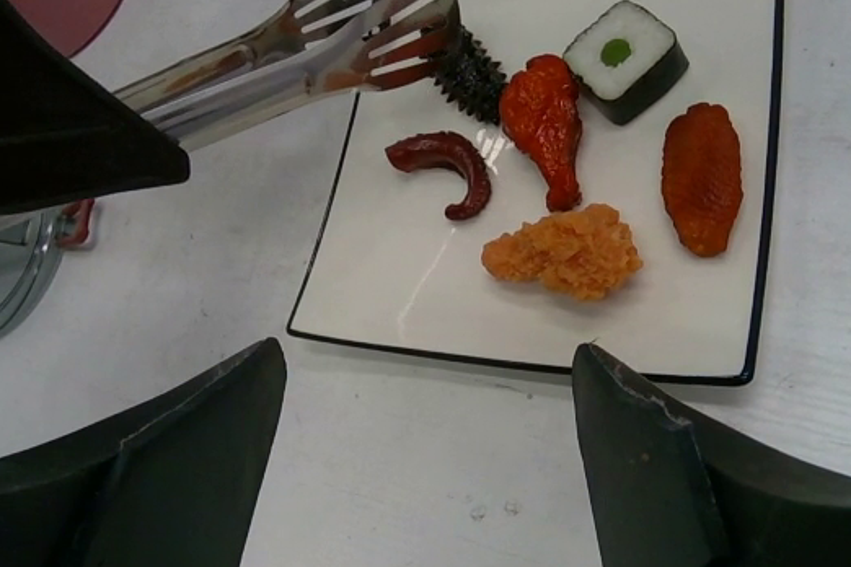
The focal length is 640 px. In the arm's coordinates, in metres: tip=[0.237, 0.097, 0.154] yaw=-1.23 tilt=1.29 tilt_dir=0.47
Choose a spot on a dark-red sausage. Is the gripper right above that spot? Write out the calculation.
Dark-red sausage: at (429, 150)
Where the gripper would land: (578, 438)
Gap right in the picture ≈ -0.059 m
Gap up in the picture ≈ 0.142 m
Picture right, in the arm's axes = (cos(yaw), sin(yaw)) = (cos(-1.23), sin(-1.23)) = (0.334, -0.942)
Picture up, in the arm's axes = (-sin(yaw), cos(yaw)) = (0.942, 0.334)
Move = gap right × picture right + gap up × picture up = -0.059 × (0.334, -0.942) + 0.142 × (0.942, 0.334) = (0.114, 0.103) m
Goal = tip + move = (0.237, 0.097) + (0.114, 0.103) = (0.351, 0.200) m
Length of the move = √(0.114² + 0.103²) = 0.154 m
Lined up (within 0.02 m)? 0.154 ≥ 0.02, so no
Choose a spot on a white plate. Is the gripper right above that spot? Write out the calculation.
White plate: at (396, 281)
Where the gripper would land: (578, 438)
Gap right in the picture ≈ -0.083 m
Gap up in the picture ≈ 0.080 m
Picture right, in the arm's axes = (cos(yaw), sin(yaw)) = (cos(-1.23), sin(-1.23)) = (0.334, -0.942)
Picture up, in the arm's axes = (-sin(yaw), cos(yaw)) = (0.942, 0.334)
Move = gap right × picture right + gap up × picture up = -0.083 × (0.334, -0.942) + 0.080 × (0.942, 0.334) = (0.048, 0.105) m
Goal = tip + move = (0.237, 0.097) + (0.048, 0.105) = (0.285, 0.202) m
Length of the move = √(0.048² + 0.105²) = 0.115 m
Lined up (within 0.02 m)? 0.115 ≥ 0.02, so no
